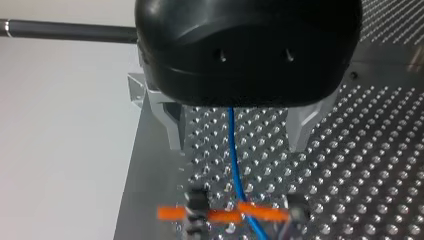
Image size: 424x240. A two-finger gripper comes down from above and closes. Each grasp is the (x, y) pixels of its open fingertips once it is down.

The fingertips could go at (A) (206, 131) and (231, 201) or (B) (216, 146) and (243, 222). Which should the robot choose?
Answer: B

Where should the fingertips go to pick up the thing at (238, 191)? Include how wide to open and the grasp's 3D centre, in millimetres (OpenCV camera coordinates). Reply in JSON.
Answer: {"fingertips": [[219, 180], [248, 179]], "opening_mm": 27, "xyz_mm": [17, 47, 283]}

